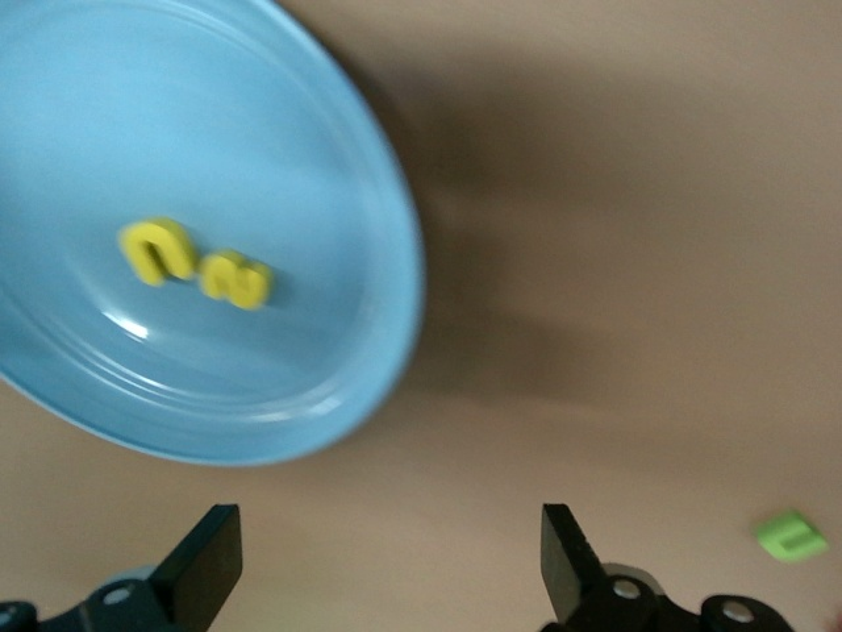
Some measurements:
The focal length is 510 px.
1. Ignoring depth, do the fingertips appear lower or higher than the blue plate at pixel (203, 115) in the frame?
Lower
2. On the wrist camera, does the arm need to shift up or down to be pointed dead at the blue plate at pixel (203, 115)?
Up
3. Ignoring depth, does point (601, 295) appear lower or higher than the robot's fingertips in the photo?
Higher
